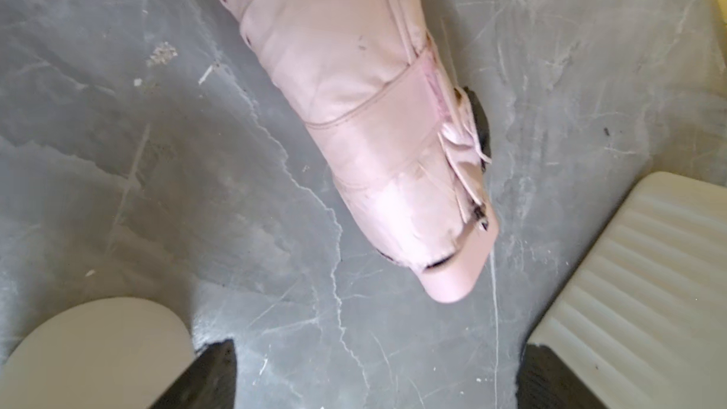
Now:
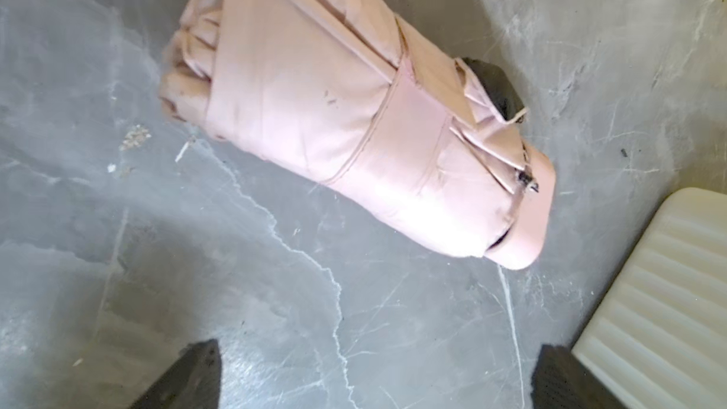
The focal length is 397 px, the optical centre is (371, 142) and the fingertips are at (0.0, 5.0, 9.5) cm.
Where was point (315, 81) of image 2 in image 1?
[356, 22]
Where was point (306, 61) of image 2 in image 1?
[356, 2]
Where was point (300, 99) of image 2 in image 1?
[337, 30]
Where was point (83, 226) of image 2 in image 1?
[105, 137]
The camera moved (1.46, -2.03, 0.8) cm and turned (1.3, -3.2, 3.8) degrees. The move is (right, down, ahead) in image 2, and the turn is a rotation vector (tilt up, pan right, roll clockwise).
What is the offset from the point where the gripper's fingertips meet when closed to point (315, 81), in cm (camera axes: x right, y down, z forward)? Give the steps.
In image 1: (356, 22)
Lens distortion: small, but non-square pixels can throw off triangulation
Depth ≈ 11.5 cm
Right of the camera = (x − centre x) × depth / focal length = (315 − 371) × 11.5 / 397 = -1.6 cm
Down from the camera = (y − centre y) × depth / focal length = (81 − 142) × 11.5 / 397 = -1.8 cm
Offset = (right, down, depth) − fingertips = (-1.6, -1.8, 11.5) − (0.0, 5.0, 9.5) = (-1.6, -6.8, 2.0) cm
Between the fingers? no
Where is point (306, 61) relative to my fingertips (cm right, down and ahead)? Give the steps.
In image 1: (356, 2)
Lens distortion: small, but non-square pixels can throw off triangulation
Depth ≈ 11.3 cm
Right of the camera = (x − centre x) × depth / focal length = (306 − 371) × 11.3 / 397 = -1.9 cm
Down from the camera = (y − centre y) × depth / focal length = (61 − 142) × 11.3 / 397 = -2.3 cm
Offset = (right, down, depth) − fingertips = (-1.9, -2.3, 11.3) − (0.0, 5.0, 9.5) = (-1.9, -7.3, 1.8) cm
Between the fingers? no
